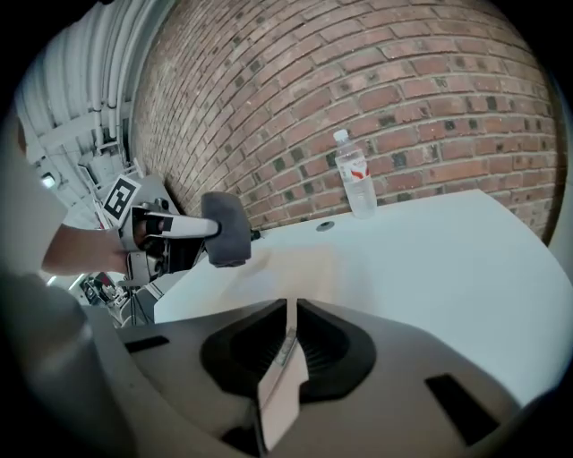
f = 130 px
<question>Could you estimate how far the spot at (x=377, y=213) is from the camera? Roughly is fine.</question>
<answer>Roughly 33cm.</answer>
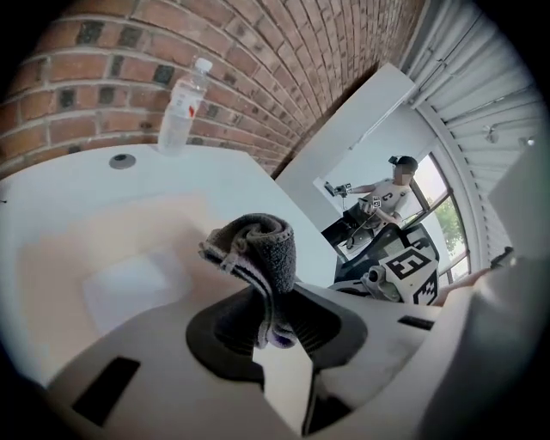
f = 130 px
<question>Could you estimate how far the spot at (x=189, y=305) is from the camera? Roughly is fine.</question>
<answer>Roughly 13cm.</answer>
